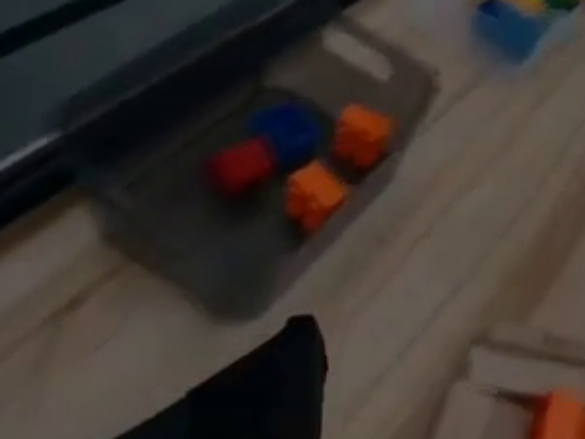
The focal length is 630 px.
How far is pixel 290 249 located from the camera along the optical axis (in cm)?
39.9

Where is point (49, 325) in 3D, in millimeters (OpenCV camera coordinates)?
(-127, 57, 362)

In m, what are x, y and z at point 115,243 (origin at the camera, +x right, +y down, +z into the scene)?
(-0.100, 0.015, 0.389)

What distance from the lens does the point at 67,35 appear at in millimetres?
1746

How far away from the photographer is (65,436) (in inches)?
12.91

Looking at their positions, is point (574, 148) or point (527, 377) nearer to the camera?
point (527, 377)

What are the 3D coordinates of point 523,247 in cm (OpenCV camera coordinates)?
(16.1, 1.9, 42.0)

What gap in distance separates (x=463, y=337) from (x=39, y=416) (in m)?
0.233

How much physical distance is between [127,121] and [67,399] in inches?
6.52

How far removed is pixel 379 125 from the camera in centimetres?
42.6

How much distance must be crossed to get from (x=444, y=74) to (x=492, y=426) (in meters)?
0.304

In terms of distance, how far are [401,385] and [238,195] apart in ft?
0.513

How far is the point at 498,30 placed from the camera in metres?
0.516

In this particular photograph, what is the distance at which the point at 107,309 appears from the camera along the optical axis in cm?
37.0

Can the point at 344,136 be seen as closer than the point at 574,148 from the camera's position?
Yes

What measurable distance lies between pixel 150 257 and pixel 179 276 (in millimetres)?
21

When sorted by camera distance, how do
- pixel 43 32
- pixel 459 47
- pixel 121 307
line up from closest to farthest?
pixel 121 307
pixel 459 47
pixel 43 32

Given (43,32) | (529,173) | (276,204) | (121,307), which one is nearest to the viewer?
(121,307)

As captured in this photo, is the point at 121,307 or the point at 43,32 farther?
the point at 43,32

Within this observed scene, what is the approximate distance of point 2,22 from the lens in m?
1.747

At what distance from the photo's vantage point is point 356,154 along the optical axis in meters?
0.433

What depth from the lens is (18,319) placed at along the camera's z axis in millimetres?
363

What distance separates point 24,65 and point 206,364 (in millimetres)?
1509
